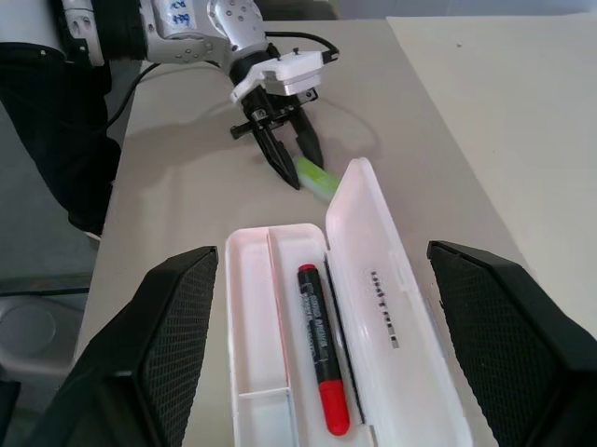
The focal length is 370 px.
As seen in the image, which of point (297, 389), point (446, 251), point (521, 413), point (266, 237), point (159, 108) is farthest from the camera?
point (159, 108)

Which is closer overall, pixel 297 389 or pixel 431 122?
pixel 297 389

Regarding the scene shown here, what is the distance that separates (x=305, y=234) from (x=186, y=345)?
0.845 feet

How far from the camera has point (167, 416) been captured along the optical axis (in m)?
0.064

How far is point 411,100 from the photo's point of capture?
495 mm

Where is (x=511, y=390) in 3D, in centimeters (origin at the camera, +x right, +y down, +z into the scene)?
(3.9, 3.1, 6.6)

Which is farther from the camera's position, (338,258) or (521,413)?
(338,258)

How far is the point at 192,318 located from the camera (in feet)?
0.262

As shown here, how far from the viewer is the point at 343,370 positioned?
26.4 cm

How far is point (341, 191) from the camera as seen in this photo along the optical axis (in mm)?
290

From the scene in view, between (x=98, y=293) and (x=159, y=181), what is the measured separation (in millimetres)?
129

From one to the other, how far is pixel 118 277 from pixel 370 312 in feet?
0.684

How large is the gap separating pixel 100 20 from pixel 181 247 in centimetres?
20.0

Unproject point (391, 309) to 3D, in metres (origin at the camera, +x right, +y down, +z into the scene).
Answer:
(0.060, 0.054, 0.229)

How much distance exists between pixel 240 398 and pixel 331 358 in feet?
0.226

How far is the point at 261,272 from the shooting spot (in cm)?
31.0

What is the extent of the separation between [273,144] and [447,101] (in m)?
0.277

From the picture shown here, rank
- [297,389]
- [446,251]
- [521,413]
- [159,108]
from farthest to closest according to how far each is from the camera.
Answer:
[159,108] → [297,389] → [446,251] → [521,413]

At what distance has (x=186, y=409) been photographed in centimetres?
7.3

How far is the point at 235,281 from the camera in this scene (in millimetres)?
302

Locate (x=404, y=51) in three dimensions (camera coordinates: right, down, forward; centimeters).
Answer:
(17.2, -26.6, 57.2)

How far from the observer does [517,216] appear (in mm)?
384

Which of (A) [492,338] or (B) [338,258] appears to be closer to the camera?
(A) [492,338]
